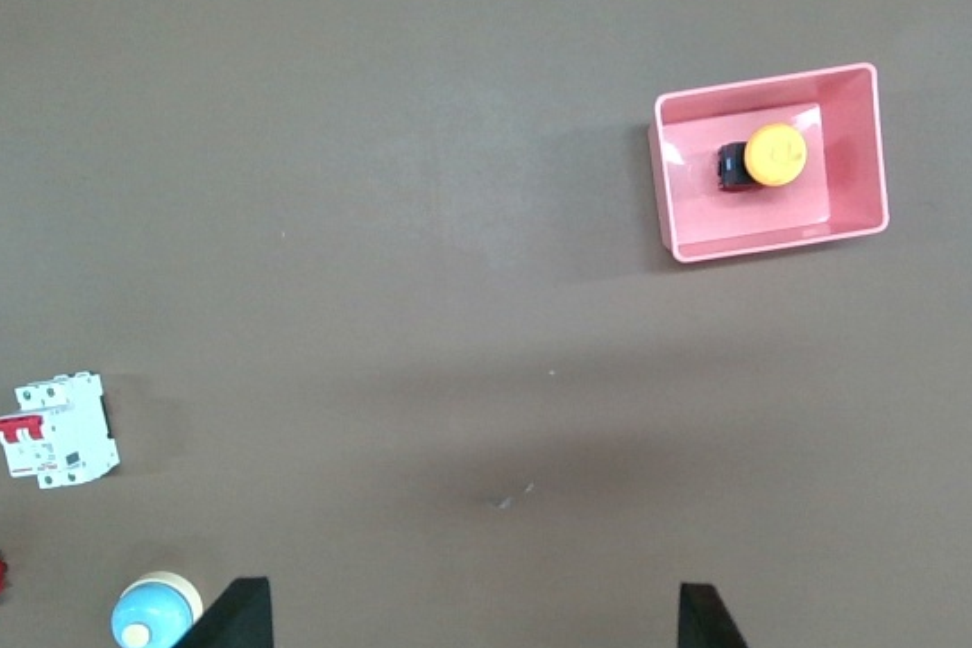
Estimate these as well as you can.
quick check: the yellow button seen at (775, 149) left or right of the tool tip right
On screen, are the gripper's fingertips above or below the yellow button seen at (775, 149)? below
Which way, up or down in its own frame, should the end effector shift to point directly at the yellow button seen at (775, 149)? up
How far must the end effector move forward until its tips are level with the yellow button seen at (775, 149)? around 11.4 inches
